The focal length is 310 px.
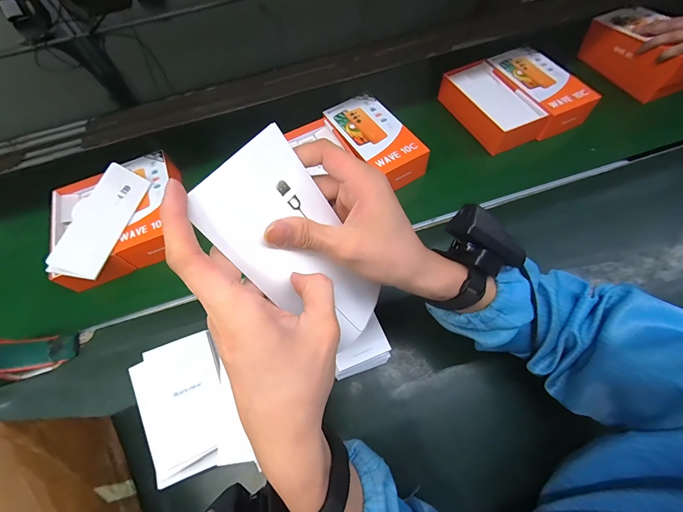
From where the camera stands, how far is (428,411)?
0.393 meters

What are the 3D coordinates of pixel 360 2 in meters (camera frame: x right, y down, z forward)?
(0.074, -0.969, 1.177)

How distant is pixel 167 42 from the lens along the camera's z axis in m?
1.128

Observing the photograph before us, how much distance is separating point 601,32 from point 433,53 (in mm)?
316

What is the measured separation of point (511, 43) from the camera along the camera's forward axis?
60.8cm

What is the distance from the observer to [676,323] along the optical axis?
0.912 feet

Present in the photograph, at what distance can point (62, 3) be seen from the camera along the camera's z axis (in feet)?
2.644

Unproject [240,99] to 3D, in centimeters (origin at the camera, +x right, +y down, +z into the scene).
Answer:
(-23.0, -35.6, 70.0)

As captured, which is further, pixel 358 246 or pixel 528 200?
pixel 528 200

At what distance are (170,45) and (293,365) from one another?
141.9 centimetres

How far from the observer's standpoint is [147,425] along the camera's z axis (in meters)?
0.318

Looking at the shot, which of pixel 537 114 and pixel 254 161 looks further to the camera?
pixel 537 114

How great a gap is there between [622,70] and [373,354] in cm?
72.7

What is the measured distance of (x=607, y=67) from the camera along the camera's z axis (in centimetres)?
62.1

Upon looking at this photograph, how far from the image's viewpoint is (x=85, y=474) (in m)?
0.309

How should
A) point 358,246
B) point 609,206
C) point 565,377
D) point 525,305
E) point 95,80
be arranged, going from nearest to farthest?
point 358,246 → point 525,305 → point 565,377 → point 609,206 → point 95,80

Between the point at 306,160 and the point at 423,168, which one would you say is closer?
the point at 306,160

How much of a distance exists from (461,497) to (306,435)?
0.297 m

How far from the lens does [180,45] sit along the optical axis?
45.40 inches

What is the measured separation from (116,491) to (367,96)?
2.172 ft

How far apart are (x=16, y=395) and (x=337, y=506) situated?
0.489 metres

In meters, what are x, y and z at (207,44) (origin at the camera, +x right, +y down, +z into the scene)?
(-0.515, -0.813, 1.182)

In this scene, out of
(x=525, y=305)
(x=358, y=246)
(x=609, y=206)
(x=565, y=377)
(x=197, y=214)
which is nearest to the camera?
(x=197, y=214)
